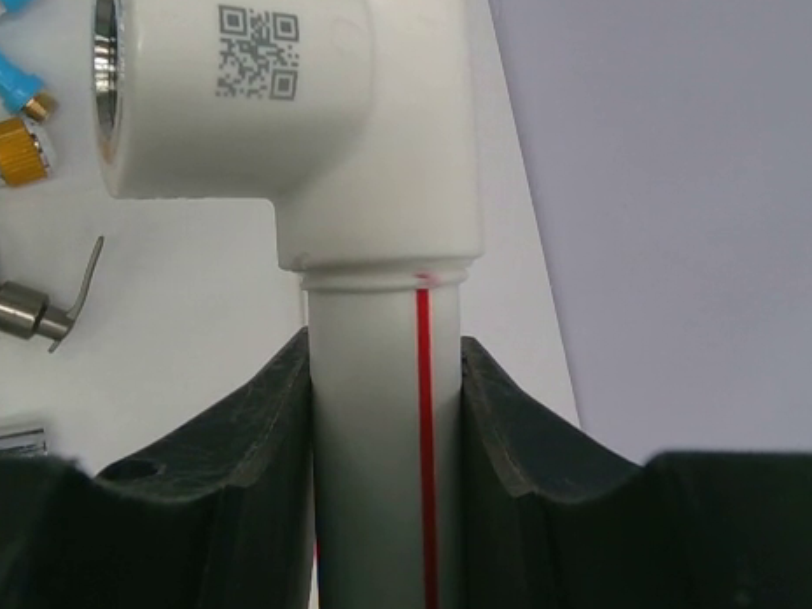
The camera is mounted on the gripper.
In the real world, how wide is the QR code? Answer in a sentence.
It's about 1.0 cm across.
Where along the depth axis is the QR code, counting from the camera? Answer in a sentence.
It's 8.6 cm away.
